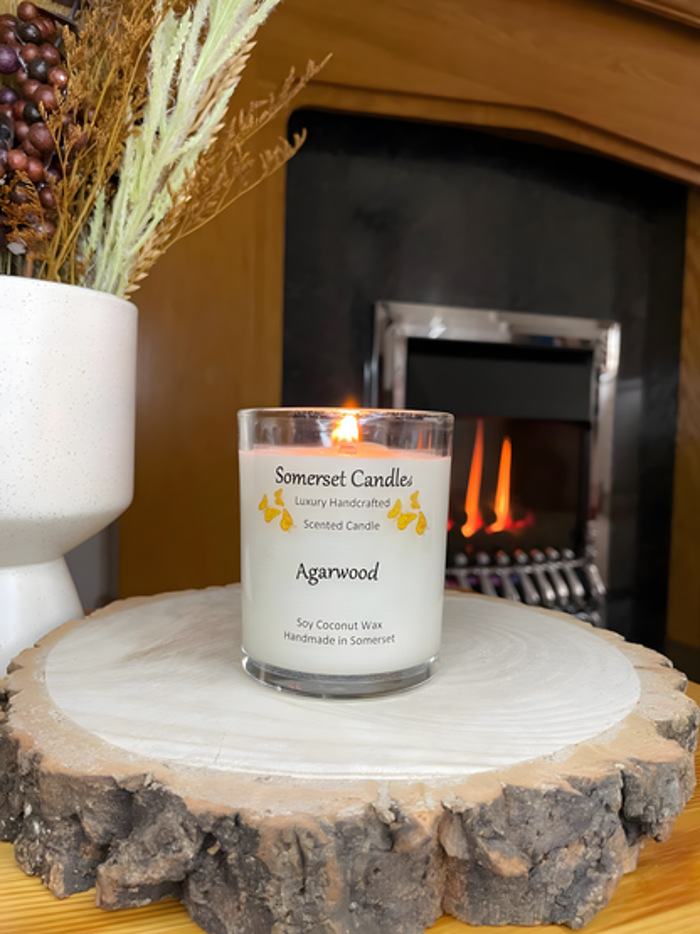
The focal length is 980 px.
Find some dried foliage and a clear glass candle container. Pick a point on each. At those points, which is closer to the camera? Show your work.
Dried foliage: pixel (222, 175), depth ≈ 37.6 cm
Clear glass candle container: pixel (344, 547), depth ≈ 33.5 cm
Depths: 33.5 < 37.6
Closer to the camera: clear glass candle container
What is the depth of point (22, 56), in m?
0.367
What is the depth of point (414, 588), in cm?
34.2
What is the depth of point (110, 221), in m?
0.389
